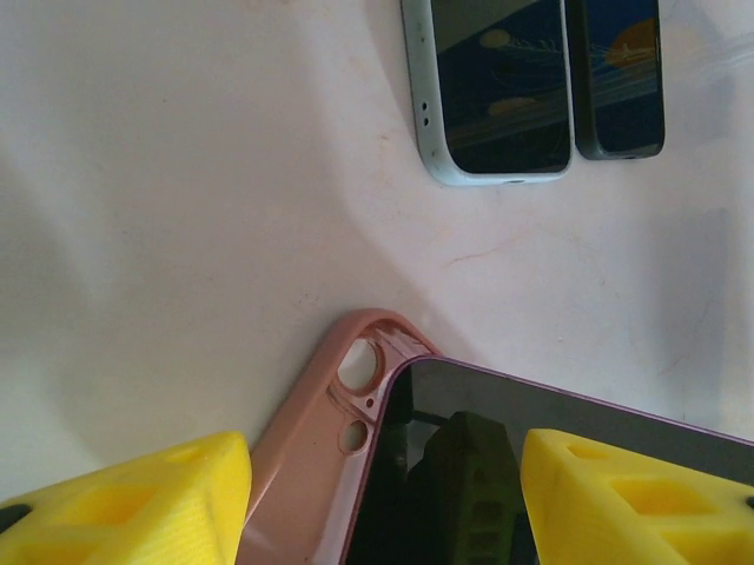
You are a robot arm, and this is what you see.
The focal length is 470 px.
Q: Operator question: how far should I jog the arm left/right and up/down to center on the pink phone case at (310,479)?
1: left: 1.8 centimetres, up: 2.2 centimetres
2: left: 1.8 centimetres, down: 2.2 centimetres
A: 2
